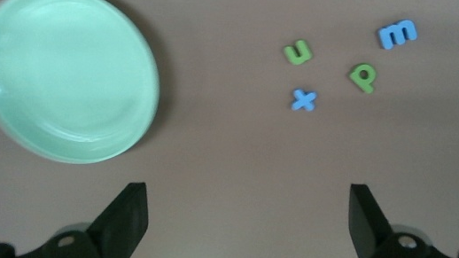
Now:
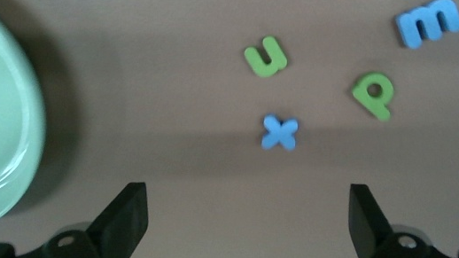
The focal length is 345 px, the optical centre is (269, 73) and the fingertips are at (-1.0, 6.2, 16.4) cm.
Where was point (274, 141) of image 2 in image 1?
[300, 105]
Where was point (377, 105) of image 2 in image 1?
[365, 84]
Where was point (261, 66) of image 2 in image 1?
[294, 57]
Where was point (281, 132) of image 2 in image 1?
[304, 100]
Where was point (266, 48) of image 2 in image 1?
[298, 47]
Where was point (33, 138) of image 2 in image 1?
[149, 102]
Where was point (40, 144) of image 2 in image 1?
[153, 106]
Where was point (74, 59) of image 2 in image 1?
[173, 49]
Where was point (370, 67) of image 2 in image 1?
[361, 60]
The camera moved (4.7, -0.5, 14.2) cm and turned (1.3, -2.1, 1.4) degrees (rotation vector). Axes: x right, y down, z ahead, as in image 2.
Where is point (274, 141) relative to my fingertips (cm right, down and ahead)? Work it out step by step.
Same point in image 1: (300, 105)
Lens distortion: small
With the camera's turn undone = (300, 105) rotated by (-1.3, 2.1, -1.4) degrees = (314, 112)
Disparity in x = 314 - 274 = 40 px
Pixels from centre = 314 - 269 = 45 px
Depth = (focal length * move right - pixels from centre * move ahead) / disparity = (345 * 4.7 - 45 * 14.2) / 40 = (1621.5 - 639) / 40 = 982.5 / 40 = 24.6 cm
Right of the camera = (x - centre x) * depth / focal length = (274 - 269) * 24.6 / 345 = 0.4 cm
Down from the camera = (y - centre y) * depth / focal length = (141 - 73) * 24.6 / 345 = 4.8 cm
Offset = (right, down, depth) - fingertips = (0.4, 4.8, 24.6) - (-1.0, 6.2, 16.4) = (1.4, -1.4, 8.2) cm
Would closing now pinch that exact spot? no
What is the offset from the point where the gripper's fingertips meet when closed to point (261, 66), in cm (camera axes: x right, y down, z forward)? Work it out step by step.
Same point in image 1: (294, 57)
Lens distortion: small
With the camera's turn undone = (294, 57) rotated by (-1.3, 2.1, -1.4) degrees = (306, 64)
Disparity in x = 306 - 261 = 45 px
Pixels from centre = 306 - 269 = 37 px
Depth = (focal length * move right - pixels from centre * move ahead) / disparity = (345 * 4.7 - 37 * 14.2) / 45 = (1621.5 - 525.4) / 45 = 1096.1 / 45 = 24.4 cm
Right of the camera = (x - centre x) * depth / focal length = (261 - 269) * 24.4 / 345 = -0.6 cm
Down from the camera = (y - centre y) * depth / focal length = (66 - 73) * 24.4 / 345 = -0.5 cm
Offset = (right, down, depth) - fingertips = (-0.6, -0.5, 24.4) - (-1.0, 6.2, 16.4) = (0.4, -6.7, 8.0) cm
Would closing now pinch that exact spot? no
